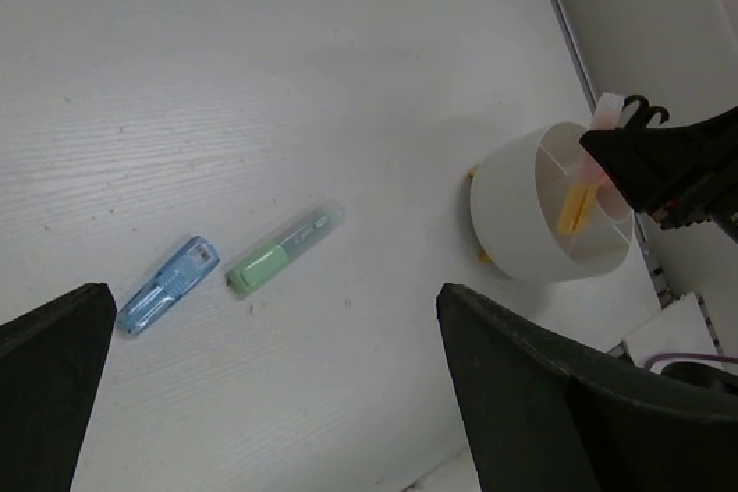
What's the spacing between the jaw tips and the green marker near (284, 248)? 286 millimetres
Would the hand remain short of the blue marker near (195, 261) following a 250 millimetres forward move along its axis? No
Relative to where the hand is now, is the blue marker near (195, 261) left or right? Left
